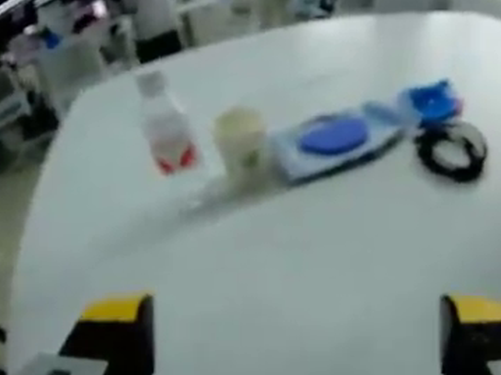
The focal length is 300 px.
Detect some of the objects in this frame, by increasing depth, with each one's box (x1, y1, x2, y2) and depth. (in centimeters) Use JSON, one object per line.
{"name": "clear plastic bottle", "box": [135, 70, 201, 176], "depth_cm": 28.1}
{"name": "paper cup", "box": [214, 107, 268, 188], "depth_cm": 33.1}
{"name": "black cable coil", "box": [414, 121, 488, 183], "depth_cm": 40.3}
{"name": "blue plastic object", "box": [299, 114, 368, 156], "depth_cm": 42.7}
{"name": "blue plastic object", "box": [398, 79, 462, 124], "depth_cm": 47.8}
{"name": "white chair", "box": [36, 35, 105, 118], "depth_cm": 168.6}

